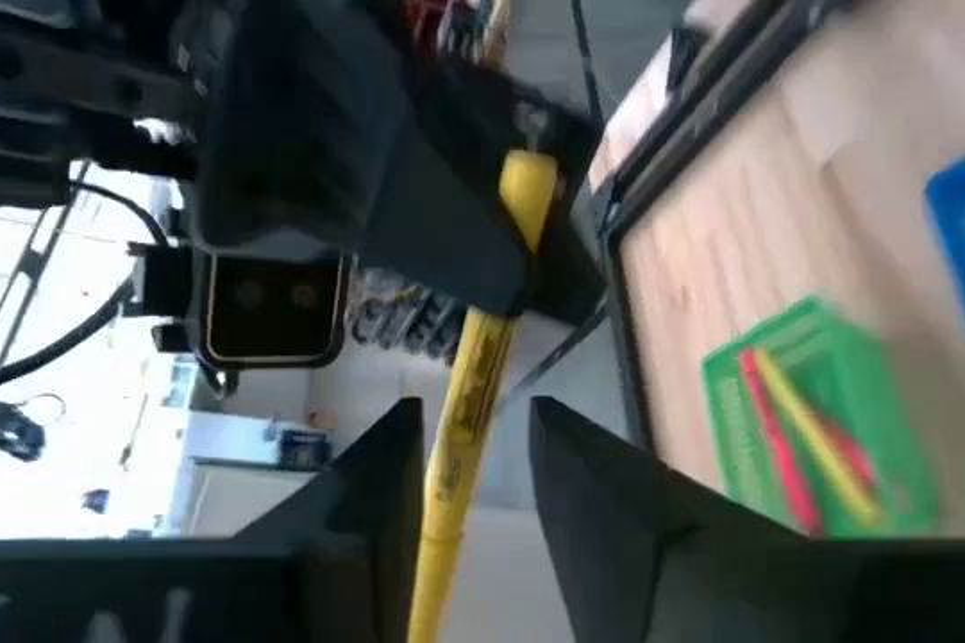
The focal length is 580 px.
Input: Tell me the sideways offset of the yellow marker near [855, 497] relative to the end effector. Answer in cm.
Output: 26.4 cm right
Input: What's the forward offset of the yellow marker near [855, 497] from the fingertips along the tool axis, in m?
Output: 0.213 m
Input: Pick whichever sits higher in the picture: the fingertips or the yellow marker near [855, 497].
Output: the fingertips
